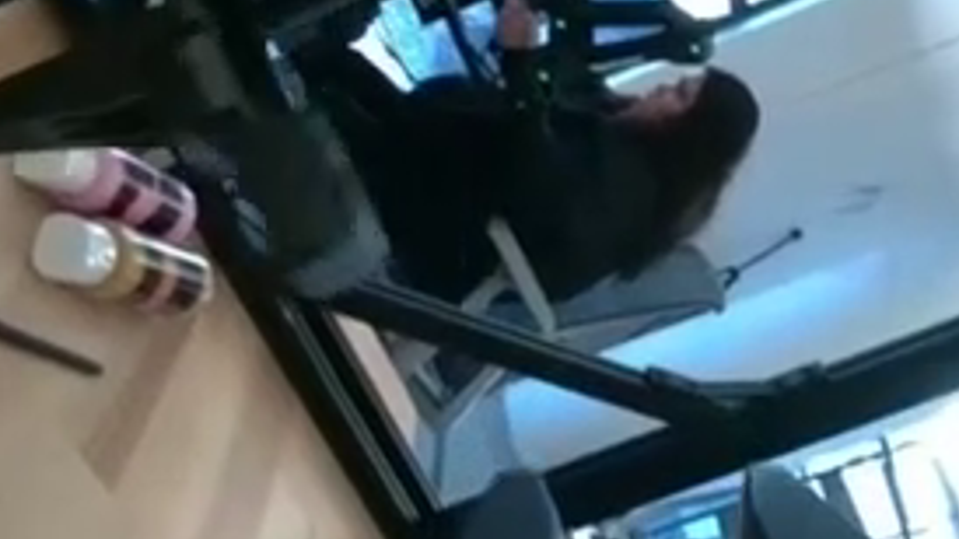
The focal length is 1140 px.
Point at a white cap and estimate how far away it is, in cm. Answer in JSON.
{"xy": [78, 246], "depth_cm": 45.9}
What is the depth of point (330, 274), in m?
0.266
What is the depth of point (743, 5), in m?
4.510
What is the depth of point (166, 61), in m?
0.257
